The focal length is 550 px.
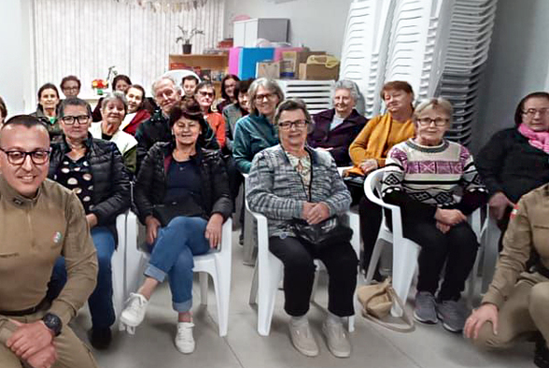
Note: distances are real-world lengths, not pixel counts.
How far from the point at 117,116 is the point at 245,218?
44.7 inches

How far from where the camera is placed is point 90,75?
9.41 meters

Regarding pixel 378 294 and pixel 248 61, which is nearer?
pixel 378 294

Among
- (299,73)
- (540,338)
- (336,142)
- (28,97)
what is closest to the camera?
(540,338)

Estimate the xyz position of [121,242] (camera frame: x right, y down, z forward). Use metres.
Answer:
(-0.74, 0.28, 2.61)

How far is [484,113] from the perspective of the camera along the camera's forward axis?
4296 millimetres

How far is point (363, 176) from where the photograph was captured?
3.47 m

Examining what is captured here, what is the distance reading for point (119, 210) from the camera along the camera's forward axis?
2575mm

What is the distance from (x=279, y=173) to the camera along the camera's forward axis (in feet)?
8.95

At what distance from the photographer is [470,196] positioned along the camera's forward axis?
10.2 feet

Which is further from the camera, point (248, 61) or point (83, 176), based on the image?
point (248, 61)

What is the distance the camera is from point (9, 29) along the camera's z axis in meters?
4.43

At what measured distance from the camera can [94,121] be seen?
13.0 feet

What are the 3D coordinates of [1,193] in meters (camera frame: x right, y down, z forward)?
(-0.92, 0.03, 1.76)

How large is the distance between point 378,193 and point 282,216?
0.84 m

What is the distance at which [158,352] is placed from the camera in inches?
97.3

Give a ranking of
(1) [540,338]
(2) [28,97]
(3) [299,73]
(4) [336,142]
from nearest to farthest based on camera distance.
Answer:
(1) [540,338] < (4) [336,142] < (3) [299,73] < (2) [28,97]

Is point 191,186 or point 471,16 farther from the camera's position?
point 471,16

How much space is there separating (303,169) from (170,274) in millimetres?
830

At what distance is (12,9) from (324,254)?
3.51 m

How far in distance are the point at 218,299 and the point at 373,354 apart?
76 centimetres

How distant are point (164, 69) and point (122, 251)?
24.6ft

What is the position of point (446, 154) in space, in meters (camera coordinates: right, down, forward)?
(0.90, -0.16, 3.05)
